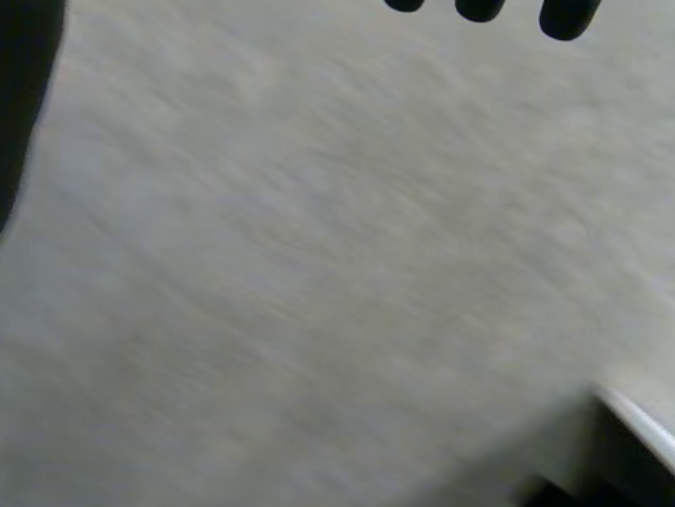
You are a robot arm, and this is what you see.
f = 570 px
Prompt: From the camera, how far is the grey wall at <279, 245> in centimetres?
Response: 71.7

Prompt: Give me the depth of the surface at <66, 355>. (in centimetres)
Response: 70.9

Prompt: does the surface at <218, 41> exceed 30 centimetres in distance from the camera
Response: yes

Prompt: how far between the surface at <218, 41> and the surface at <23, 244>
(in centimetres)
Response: 31.9

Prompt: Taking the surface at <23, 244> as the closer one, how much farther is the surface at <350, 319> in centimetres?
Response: 17.9

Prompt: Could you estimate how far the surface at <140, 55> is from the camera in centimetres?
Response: 56.2

